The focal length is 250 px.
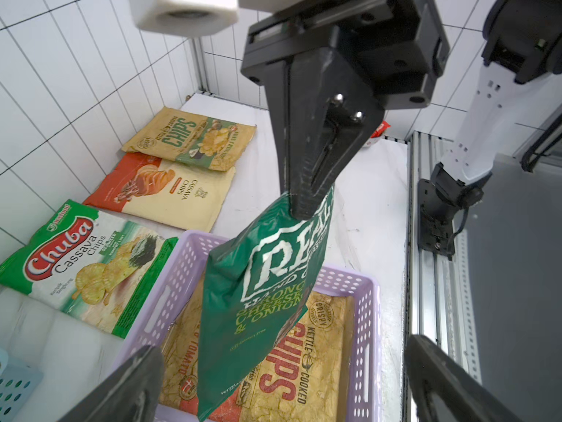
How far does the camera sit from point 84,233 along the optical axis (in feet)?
1.556

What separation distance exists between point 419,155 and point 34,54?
847 mm

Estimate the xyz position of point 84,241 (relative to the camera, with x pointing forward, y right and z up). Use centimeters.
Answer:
(46.8, -38.7, -5.6)

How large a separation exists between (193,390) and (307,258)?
0.311m

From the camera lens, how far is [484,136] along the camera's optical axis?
0.395 metres

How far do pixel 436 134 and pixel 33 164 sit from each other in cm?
96.3

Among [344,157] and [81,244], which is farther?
[81,244]

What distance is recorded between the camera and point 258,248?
13.3cm

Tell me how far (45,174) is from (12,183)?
0.180 feet

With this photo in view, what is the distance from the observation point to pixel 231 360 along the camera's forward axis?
0.173 meters

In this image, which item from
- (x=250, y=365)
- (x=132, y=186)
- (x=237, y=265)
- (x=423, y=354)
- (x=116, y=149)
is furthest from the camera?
(x=116, y=149)

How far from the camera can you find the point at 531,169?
0.672m

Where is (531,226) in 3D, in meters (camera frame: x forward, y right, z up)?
(0.577, 0.557, -0.034)

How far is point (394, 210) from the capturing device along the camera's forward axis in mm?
587

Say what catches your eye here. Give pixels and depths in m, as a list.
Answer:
- green CHIPS bag [191,139]: 0.642 m
- cassava bag [171,190]: 0.552 m
- Chuba bag [85,266]: 0.439 m

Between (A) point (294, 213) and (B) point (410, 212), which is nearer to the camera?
(A) point (294, 213)

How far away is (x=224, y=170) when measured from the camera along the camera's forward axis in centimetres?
58.9

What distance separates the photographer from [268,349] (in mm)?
196
